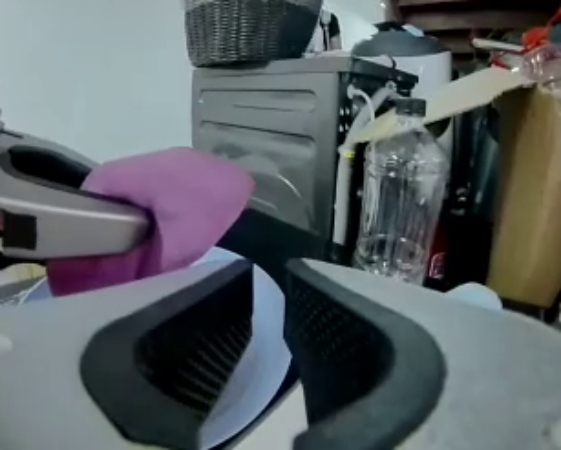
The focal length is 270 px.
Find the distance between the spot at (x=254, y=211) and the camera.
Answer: 540 mm
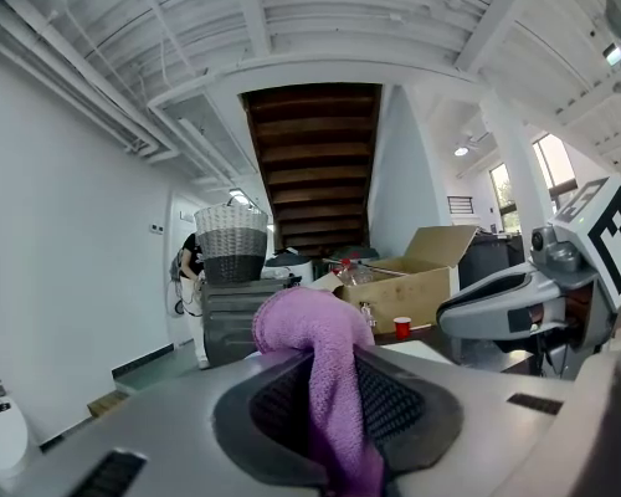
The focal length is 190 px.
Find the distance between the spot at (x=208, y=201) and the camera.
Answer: 3079 mm
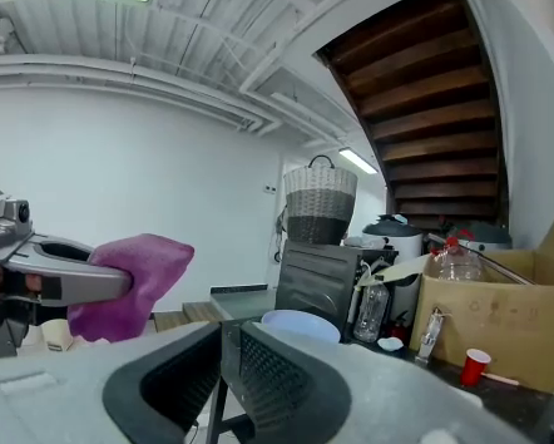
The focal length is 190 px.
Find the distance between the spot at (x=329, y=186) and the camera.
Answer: 1007 mm
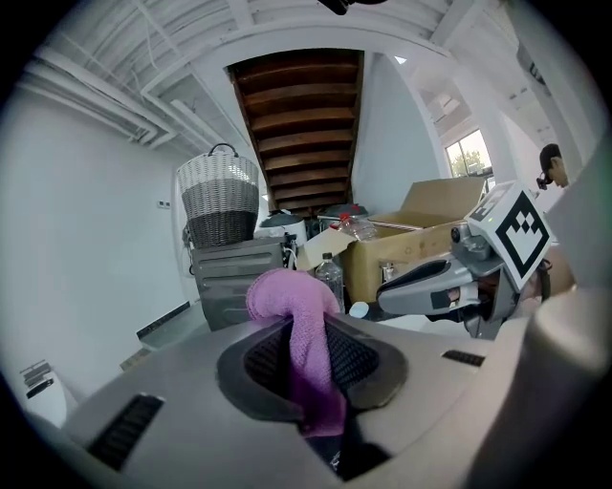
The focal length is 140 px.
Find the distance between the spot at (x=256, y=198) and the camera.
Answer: 720 mm
